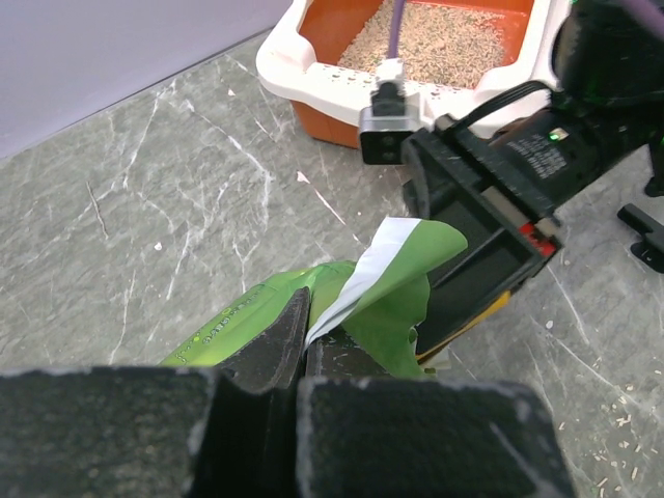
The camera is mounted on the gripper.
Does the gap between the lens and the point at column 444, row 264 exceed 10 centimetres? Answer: yep
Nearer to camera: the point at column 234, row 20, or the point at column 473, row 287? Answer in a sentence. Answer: I'd say the point at column 473, row 287.
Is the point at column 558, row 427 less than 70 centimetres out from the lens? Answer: yep
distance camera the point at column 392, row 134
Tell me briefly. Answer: 27.6 centimetres.
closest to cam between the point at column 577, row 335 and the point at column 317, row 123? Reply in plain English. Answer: The point at column 577, row 335, by the look of it.
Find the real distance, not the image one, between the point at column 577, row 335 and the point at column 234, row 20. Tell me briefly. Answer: approx 62.8 centimetres
